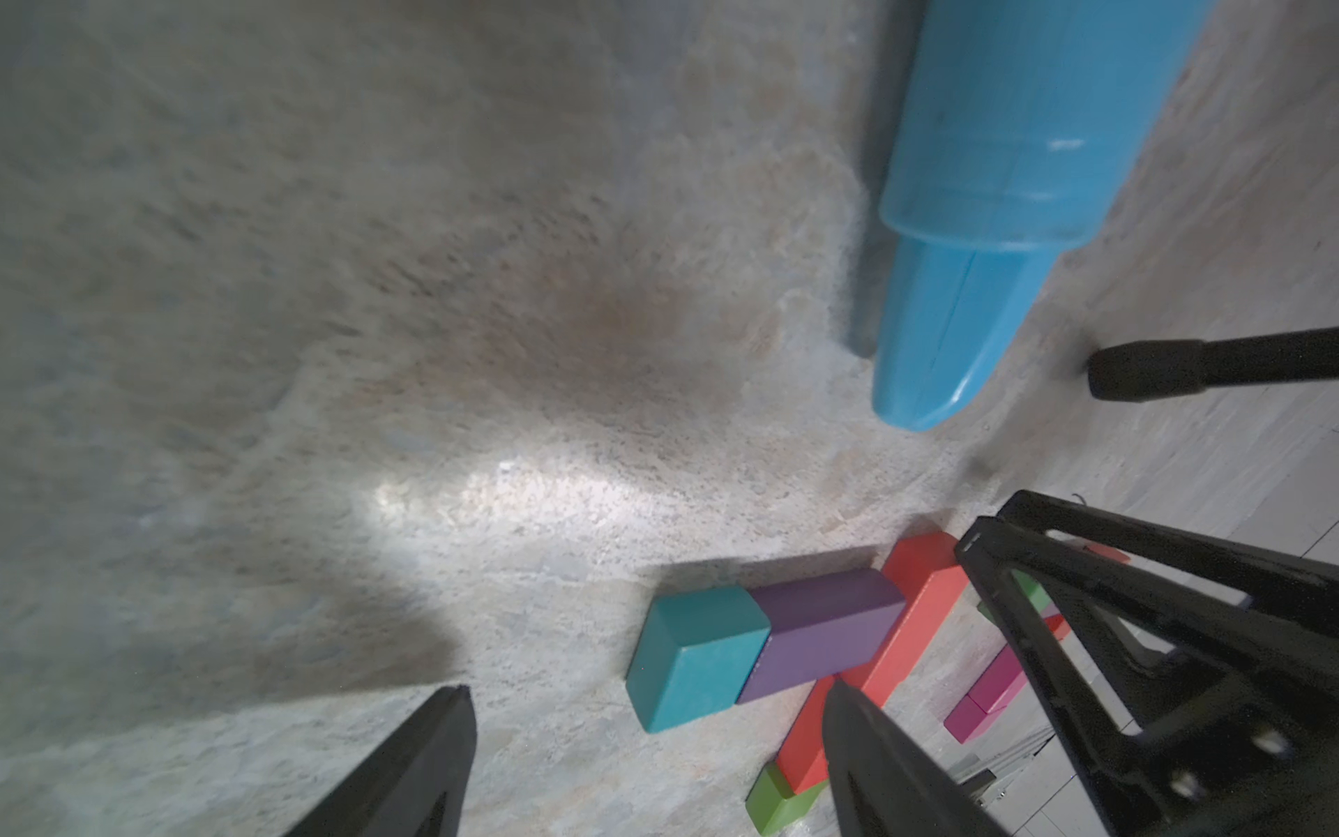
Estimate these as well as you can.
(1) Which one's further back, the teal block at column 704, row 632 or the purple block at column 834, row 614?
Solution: the purple block
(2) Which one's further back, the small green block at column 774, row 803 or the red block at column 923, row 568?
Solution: the small green block
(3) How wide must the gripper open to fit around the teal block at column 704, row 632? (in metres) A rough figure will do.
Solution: 0.04 metres
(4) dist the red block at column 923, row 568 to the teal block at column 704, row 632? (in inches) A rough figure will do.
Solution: 3 inches
